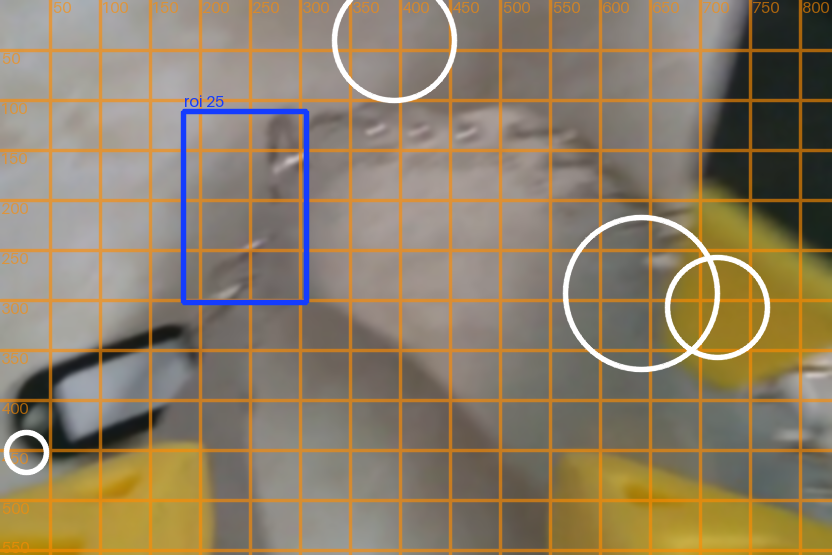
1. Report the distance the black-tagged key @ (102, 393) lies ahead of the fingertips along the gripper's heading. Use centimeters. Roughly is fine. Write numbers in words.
nine centimetres
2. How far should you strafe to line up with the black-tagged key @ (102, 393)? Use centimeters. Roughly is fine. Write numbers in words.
left: seven centimetres
